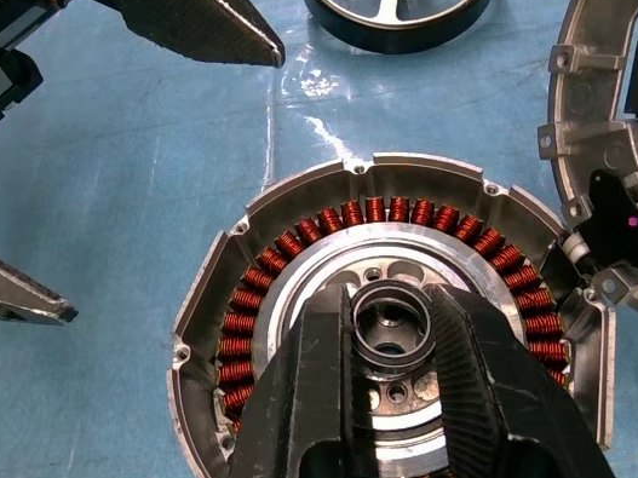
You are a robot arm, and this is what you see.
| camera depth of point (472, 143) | 0.17 m |
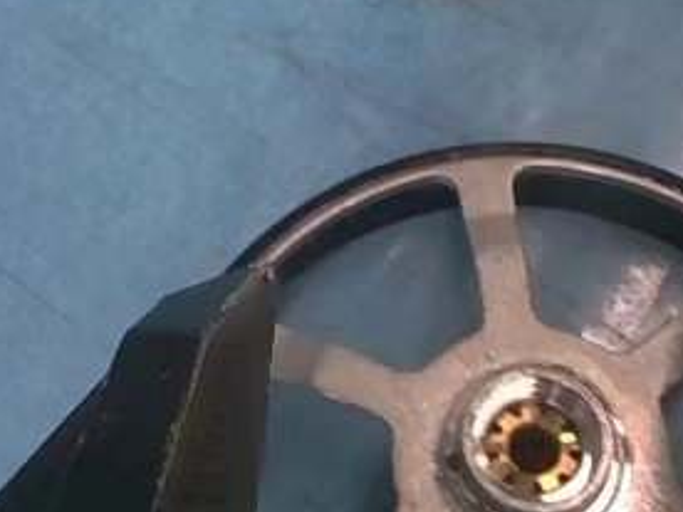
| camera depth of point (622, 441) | 0.10 m |
